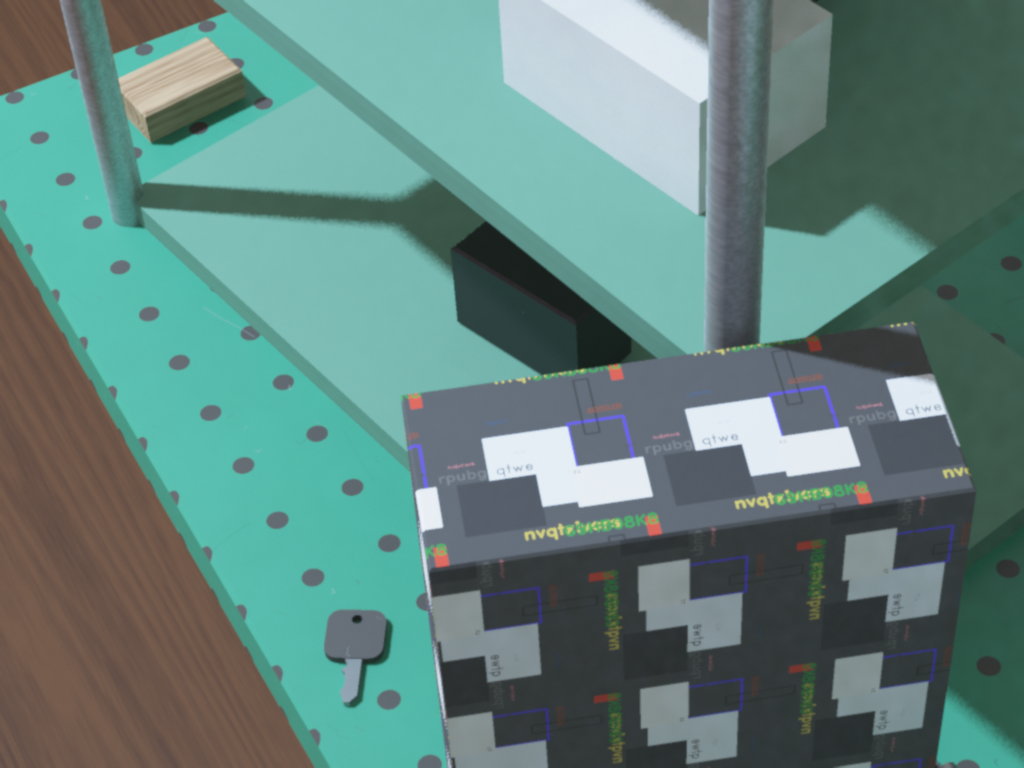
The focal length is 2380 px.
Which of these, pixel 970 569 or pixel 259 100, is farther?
pixel 259 100

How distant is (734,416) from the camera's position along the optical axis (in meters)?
0.640

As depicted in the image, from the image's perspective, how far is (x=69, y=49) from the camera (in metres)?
2.524

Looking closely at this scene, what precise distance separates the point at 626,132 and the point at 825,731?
0.636ft

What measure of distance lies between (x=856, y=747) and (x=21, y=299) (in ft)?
5.528

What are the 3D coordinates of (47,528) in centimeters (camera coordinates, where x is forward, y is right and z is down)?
(208.3, -40.6, 12.6)

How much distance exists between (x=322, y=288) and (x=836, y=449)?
1.268 feet

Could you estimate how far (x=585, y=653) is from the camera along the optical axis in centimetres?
64.6

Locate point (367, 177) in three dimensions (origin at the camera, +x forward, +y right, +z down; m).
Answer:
(1.020, -0.062, -0.088)

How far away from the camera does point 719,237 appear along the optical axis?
63.3 cm

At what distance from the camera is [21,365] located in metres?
2.217

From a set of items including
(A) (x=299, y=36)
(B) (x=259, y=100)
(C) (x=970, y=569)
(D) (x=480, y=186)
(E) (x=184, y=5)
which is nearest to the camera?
(D) (x=480, y=186)

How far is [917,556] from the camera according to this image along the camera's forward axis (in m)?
0.636

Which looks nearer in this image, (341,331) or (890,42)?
(890,42)

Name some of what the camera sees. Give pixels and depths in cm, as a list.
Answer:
- block (658, 79): 71.2 cm

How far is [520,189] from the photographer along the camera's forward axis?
74.8cm

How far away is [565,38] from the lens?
73.9cm

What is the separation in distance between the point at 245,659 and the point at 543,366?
3.602 feet
